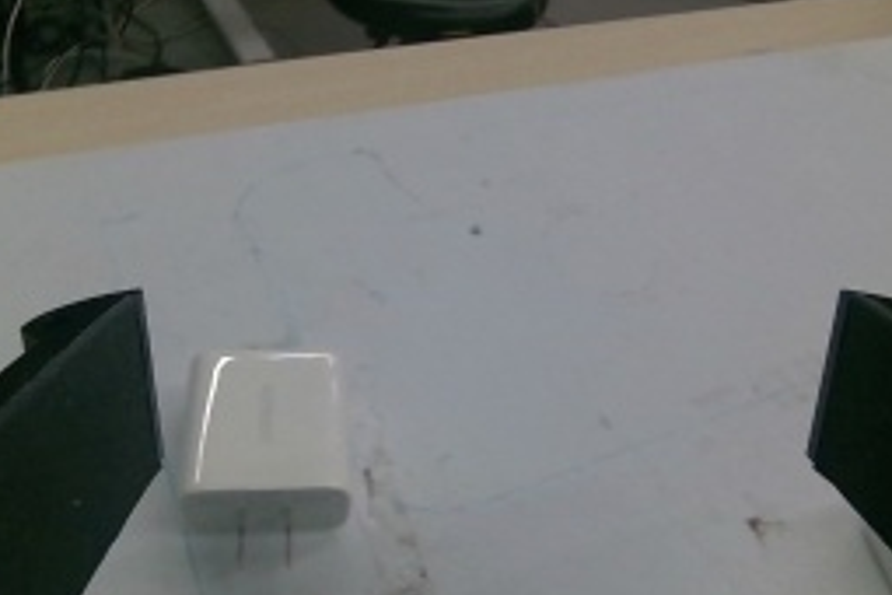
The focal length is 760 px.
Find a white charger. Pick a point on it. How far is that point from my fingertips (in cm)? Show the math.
Where the fingertips would meet: pixel (481, 369), depth ≈ 11.4 cm
White charger: pixel (264, 474), depth ≈ 20.6 cm
Forward = object depth - fingertip depth = 20.6 - 11.4 = 9.2 cm
Right of the fingertips ≈ -5.1 cm
Down from the fingertips ≈ 3.5 cm
Total distance = sqrt(forward^2 + right^2 + down^2) = sqrt(9.2^2 + (-5.1)^2 + 3.5^2) = 11.1 cm
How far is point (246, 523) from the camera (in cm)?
21.3
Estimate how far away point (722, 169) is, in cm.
37.7
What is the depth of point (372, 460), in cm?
24.4
